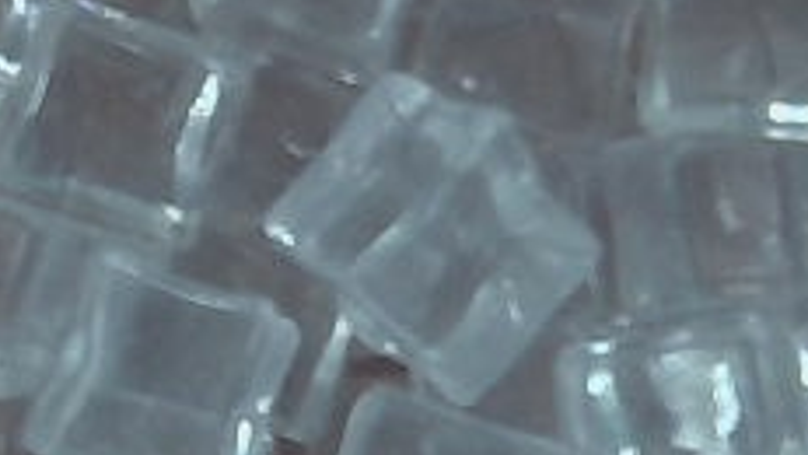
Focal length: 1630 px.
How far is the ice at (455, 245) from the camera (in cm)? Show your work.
Real size ≈ 2.8 cm
Opposite edges: (334, 140), (546, 323)
Apparent size = √((546 - 334)² + (323 - 140)²) = 280 px
Depth = focal length · real size / apparent size = 1630 · 2.8 / 280 = 16.3 cm
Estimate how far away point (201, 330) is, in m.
0.164
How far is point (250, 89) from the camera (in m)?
0.167
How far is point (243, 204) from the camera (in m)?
0.166
